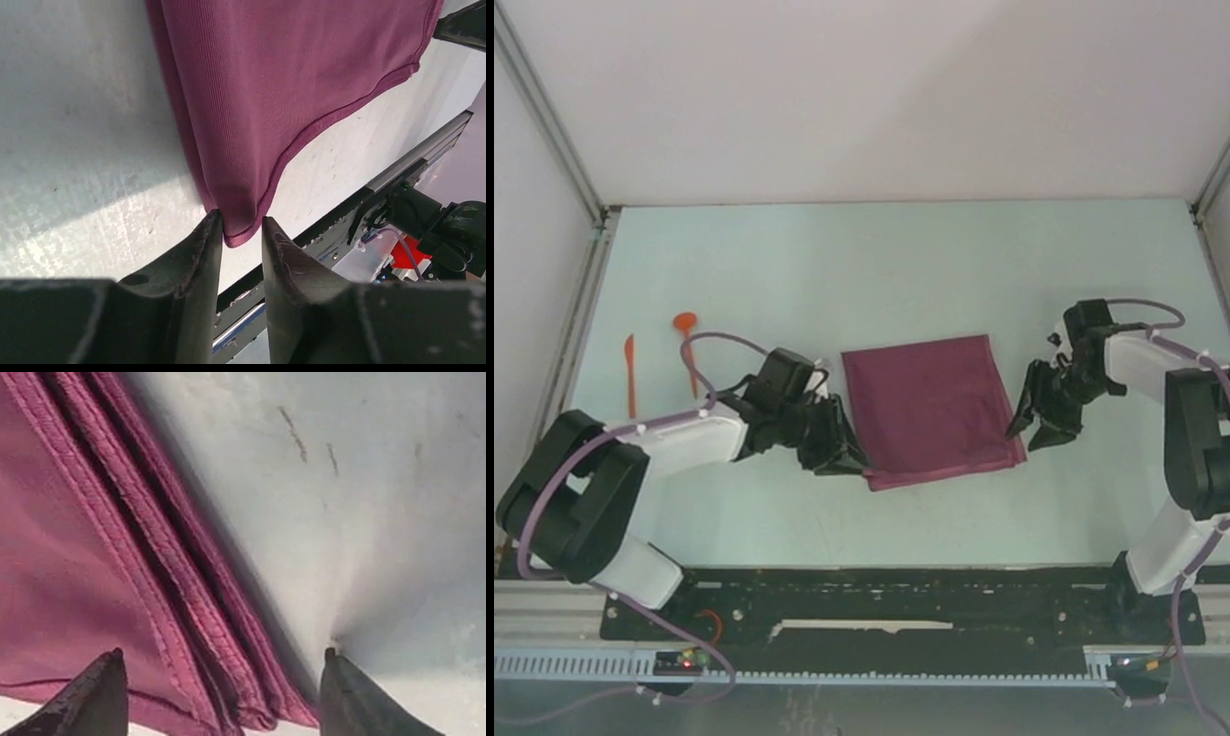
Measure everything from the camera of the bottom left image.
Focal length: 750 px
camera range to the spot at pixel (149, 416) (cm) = 12
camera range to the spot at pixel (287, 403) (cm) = 11
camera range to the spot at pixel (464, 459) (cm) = 10
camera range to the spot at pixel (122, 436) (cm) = 12
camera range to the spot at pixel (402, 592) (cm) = 12
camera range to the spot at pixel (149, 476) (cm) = 13
